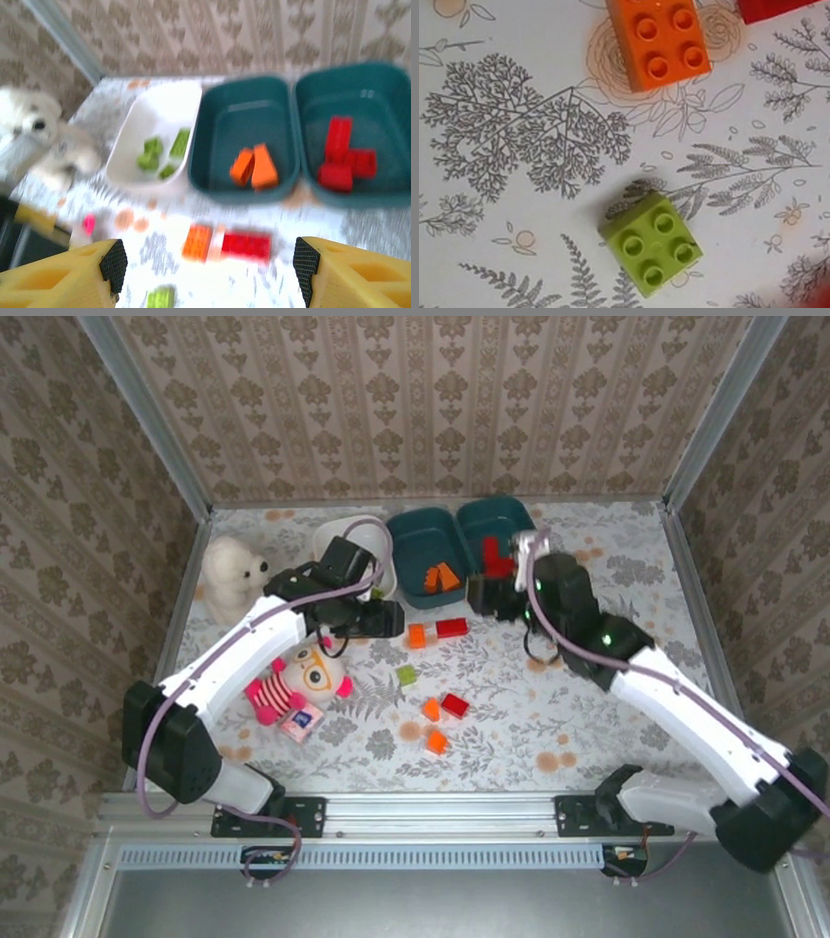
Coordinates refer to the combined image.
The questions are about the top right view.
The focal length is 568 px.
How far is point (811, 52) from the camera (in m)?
0.278
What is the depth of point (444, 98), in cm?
22.8
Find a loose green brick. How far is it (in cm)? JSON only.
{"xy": [652, 244], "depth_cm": 23.8}
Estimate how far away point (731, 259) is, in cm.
27.2
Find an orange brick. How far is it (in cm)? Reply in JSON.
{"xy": [656, 26], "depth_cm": 23.0}
